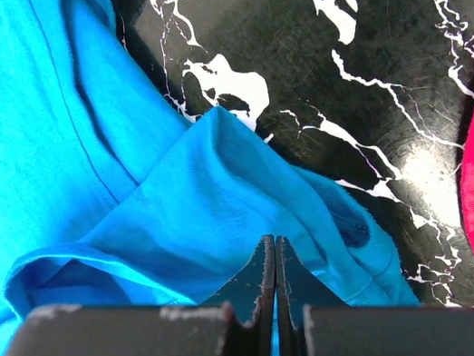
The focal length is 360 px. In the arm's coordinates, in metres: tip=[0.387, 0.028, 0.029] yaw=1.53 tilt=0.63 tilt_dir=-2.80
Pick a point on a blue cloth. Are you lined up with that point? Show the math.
Blue cloth: pixel (121, 203)
Where the gripper would land if lowered straight down: (285, 230)
Offset right in the picture ≈ -0.079 m
Offset up in the picture ≈ 0.011 m
Picture right, in the arm's axes = (cos(yaw), sin(yaw)) = (cos(1.53), sin(1.53)) = (0.041, 0.999)
Picture up, in the arm's axes = (-sin(yaw), cos(yaw)) = (-0.999, 0.041)
Move = offset right * picture right + offset up * picture up = -0.079 * (0.041, 0.999) + 0.011 * (-0.999, 0.041) = (-0.014, -0.078) m
Target = tip + move = (0.387, 0.028) + (-0.014, -0.078) = (0.373, -0.050) m
Distance to move = sqrt((-0.014)^2 + (-0.078)^2) = 0.079 m
Lined up (within 0.02 m)? 0.079 >= 0.02, so no
